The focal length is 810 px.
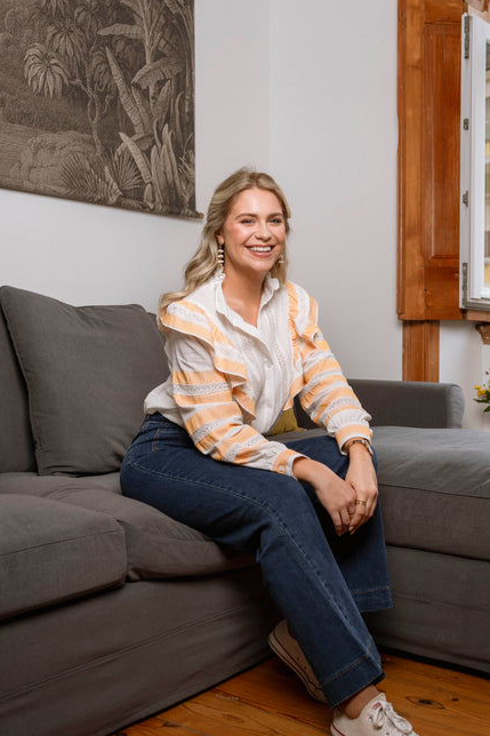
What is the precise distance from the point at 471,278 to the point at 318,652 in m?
2.08

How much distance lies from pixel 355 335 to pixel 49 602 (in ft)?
7.50

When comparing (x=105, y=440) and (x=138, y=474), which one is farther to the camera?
(x=105, y=440)

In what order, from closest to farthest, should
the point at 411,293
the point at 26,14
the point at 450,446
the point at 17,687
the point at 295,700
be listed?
1. the point at 17,687
2. the point at 295,700
3. the point at 450,446
4. the point at 26,14
5. the point at 411,293

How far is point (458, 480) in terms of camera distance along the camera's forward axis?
1819mm

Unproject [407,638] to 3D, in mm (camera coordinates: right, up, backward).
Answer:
(385, -641, -1900)

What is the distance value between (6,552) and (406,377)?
7.48ft

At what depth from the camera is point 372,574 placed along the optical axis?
172 centimetres

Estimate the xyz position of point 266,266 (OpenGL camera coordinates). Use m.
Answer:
(0.05, 0.24, -1.91)

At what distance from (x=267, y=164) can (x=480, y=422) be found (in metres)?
1.48

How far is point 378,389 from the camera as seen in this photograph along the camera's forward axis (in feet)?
9.07

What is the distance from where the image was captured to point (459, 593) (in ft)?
5.94

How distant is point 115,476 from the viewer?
210 cm

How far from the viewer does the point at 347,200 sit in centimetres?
345

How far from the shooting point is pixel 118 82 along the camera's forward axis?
2.83 metres

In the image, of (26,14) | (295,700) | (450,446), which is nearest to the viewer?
(295,700)

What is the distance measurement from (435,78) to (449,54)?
0.35 ft

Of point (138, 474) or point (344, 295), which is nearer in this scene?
point (138, 474)

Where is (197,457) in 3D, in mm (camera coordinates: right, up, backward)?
(-104, -194, -1749)

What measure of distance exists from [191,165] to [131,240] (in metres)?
0.43

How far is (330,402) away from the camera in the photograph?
6.34 ft

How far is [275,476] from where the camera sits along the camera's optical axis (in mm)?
1630
